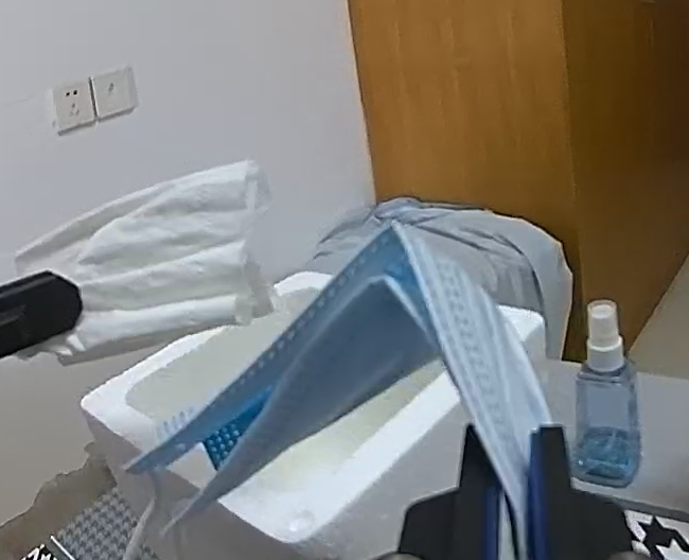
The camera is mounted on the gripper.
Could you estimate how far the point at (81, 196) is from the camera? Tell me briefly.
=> It's roughly 116.4 centimeters from the lens.
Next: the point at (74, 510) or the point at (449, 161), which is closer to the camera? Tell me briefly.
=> The point at (74, 510).
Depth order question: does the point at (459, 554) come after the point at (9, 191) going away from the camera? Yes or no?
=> no
